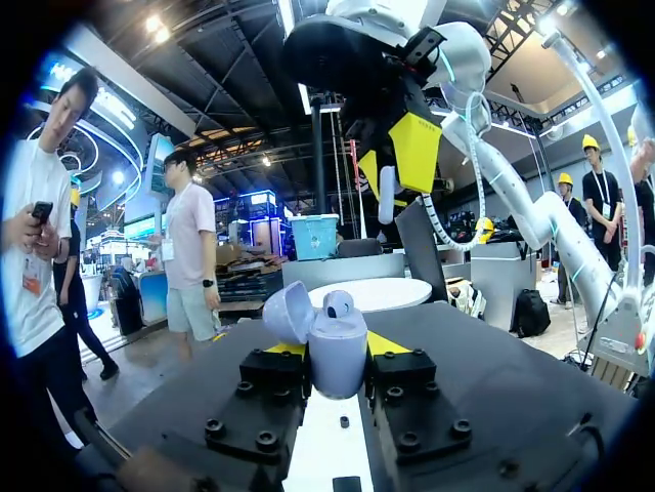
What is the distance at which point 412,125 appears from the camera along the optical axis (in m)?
0.089

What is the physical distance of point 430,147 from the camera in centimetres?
9.5

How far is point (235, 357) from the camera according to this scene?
14.97 inches

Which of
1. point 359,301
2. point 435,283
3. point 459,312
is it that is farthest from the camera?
point 435,283

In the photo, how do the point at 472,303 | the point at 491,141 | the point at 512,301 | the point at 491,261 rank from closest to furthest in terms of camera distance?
1. the point at 472,303
2. the point at 512,301
3. the point at 491,261
4. the point at 491,141

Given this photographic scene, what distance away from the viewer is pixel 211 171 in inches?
218.86

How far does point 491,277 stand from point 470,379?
1917 mm

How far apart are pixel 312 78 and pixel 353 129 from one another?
0.056 m

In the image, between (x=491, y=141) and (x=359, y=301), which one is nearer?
(x=359, y=301)

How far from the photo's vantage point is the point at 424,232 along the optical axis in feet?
3.411

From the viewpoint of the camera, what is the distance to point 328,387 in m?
0.085

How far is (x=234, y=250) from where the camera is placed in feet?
10.667

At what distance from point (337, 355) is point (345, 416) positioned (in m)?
0.188

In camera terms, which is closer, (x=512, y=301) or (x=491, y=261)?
(x=512, y=301)

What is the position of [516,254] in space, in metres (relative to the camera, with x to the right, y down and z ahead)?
(1.540, 0.032, 1.387)

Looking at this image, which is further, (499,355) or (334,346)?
(499,355)

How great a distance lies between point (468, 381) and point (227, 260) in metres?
3.441

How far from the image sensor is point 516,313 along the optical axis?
141.3cm

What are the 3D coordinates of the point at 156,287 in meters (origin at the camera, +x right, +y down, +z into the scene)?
(-2.566, 0.517, 2.215)

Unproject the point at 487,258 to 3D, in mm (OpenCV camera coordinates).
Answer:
(1460, 76, 1731)

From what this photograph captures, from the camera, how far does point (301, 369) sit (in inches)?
3.00

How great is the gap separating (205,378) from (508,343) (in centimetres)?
56.3

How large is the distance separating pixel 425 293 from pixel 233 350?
2.578ft
